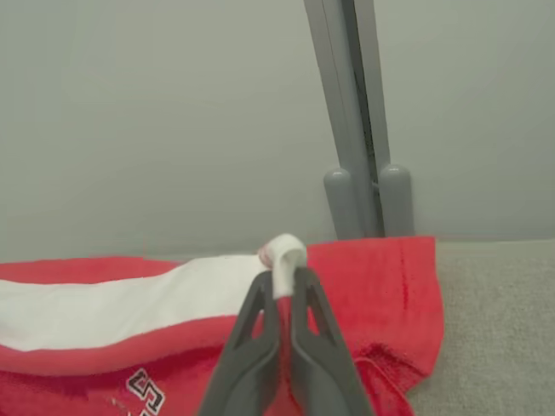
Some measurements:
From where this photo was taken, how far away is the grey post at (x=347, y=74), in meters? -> About 0.491 m.
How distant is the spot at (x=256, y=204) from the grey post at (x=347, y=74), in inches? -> About 9.2 in.
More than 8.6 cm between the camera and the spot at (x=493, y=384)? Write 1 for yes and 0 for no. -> 1
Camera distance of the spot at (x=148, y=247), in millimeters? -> About 745 mm from the camera.
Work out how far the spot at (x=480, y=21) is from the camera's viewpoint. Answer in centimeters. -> Looks like 41.4 cm.
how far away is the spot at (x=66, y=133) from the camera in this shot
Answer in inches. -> 24.9 in from the camera.
